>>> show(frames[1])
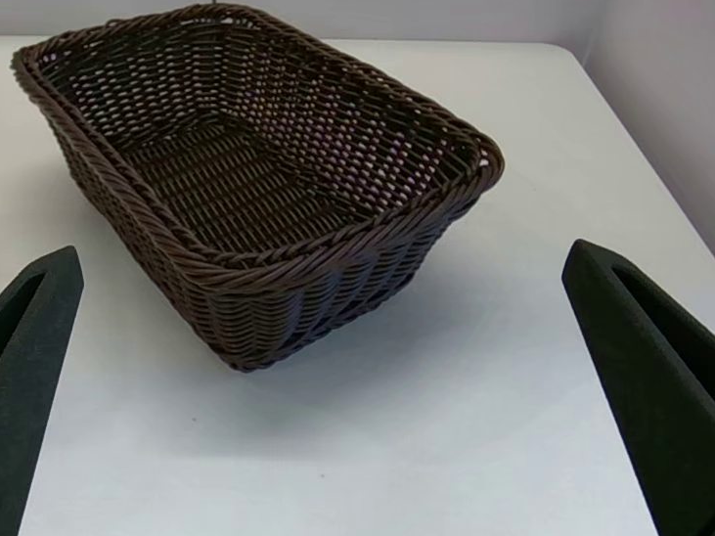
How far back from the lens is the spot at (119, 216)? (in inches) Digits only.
13.8
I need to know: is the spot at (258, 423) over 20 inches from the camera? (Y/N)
N.
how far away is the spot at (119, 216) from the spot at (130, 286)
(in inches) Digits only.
1.8
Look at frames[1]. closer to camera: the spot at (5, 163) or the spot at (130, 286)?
spot at (130, 286)
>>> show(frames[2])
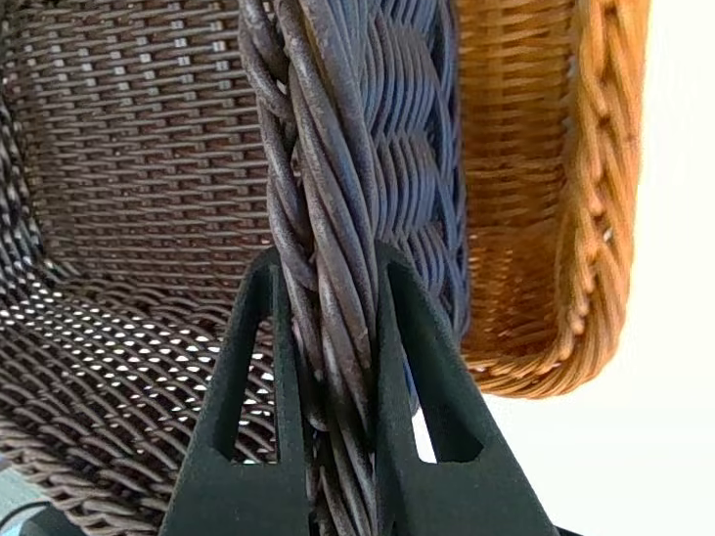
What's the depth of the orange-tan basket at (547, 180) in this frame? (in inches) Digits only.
9.3
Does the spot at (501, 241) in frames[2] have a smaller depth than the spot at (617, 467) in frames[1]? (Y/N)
Y.
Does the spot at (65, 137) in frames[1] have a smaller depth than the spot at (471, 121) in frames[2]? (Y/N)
N.
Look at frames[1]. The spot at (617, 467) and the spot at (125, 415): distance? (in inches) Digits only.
9.4
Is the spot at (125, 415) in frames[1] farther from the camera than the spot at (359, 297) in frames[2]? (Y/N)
Y.
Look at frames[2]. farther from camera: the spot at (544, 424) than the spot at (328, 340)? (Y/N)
Y.
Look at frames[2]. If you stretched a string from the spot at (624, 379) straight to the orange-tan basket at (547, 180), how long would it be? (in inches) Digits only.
4.4
